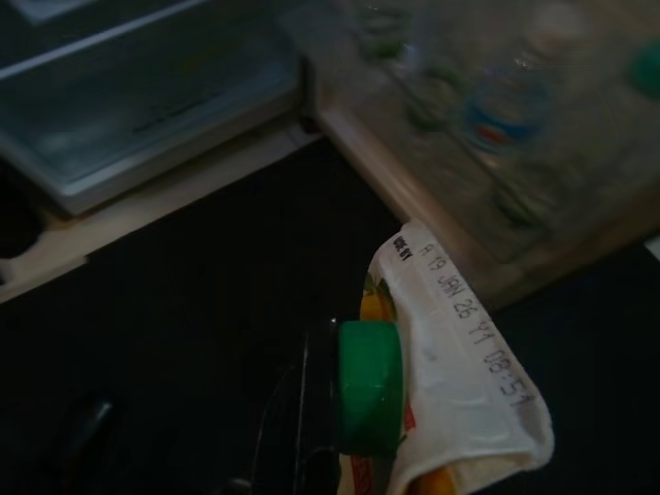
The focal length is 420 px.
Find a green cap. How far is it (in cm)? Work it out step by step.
Position in the image: (369, 348)
Edges: (370, 322), (370, 455)
Size in the image = 455 - 322 = 133 px
Physical size: about 2.6 cm
Distance = focal length * physical size / size in the image = 420 * 2.6 / 133 = 8.2 cm
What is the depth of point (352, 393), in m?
0.080
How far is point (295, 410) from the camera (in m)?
0.076
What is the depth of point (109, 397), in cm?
67.0
